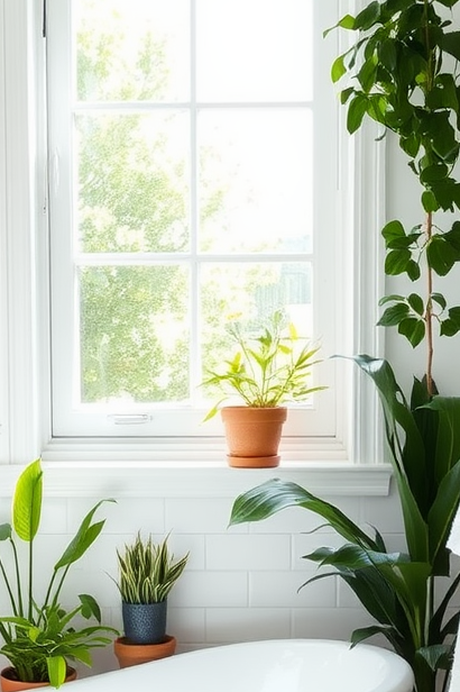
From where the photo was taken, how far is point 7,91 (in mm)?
3479

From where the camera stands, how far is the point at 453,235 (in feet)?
10.3

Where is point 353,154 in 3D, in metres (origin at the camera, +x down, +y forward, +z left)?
(-0.48, 3.48, -0.31)

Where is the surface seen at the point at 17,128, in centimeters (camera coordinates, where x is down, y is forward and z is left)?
(-55, 347, 55)

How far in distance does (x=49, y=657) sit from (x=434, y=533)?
3.16ft

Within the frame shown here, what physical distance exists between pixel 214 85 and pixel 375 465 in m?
1.10

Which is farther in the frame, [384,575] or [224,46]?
[224,46]

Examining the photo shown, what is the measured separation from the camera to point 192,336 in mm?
3610

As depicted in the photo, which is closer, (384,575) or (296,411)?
(384,575)

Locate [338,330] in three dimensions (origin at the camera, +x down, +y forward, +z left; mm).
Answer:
(-38, 3608, -290)

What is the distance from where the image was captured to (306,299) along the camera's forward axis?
3629 mm

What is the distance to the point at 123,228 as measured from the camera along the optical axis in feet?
11.9

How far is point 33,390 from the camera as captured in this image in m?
3.48

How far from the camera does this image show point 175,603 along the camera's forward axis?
3.45m

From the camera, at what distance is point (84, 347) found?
3.63 metres

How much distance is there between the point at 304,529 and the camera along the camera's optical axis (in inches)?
136

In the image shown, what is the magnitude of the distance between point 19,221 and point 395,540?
4.18ft

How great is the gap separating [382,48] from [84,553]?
1.42 m

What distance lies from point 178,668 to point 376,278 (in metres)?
1.12

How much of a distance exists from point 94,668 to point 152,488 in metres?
0.51
